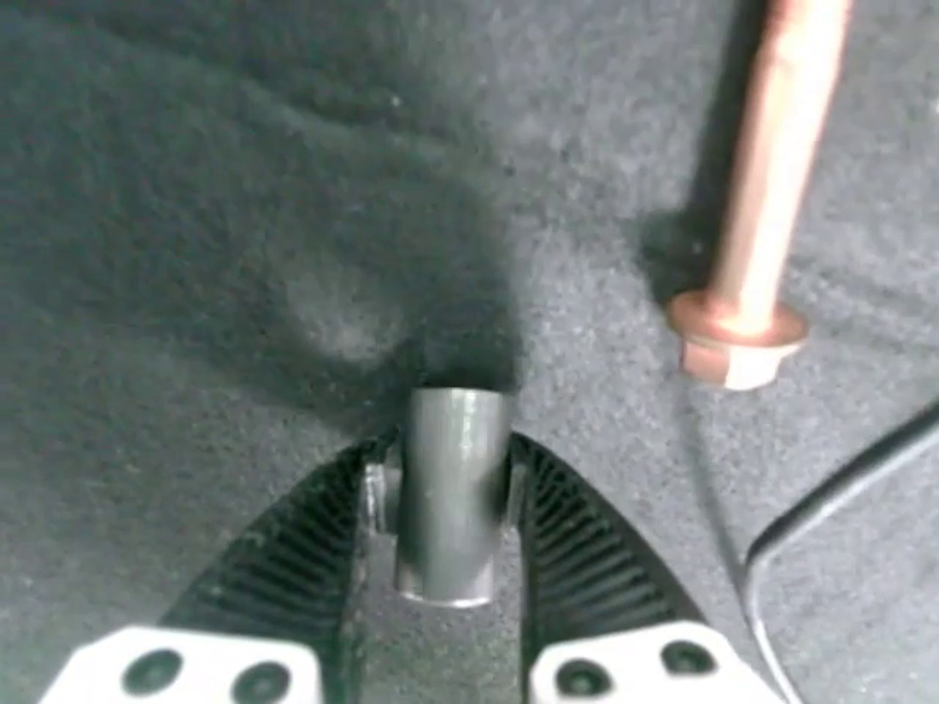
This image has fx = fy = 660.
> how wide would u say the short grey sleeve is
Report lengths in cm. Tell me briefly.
It's about 2 centimetres across.
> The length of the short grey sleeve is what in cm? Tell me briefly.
Maybe 4 centimetres.
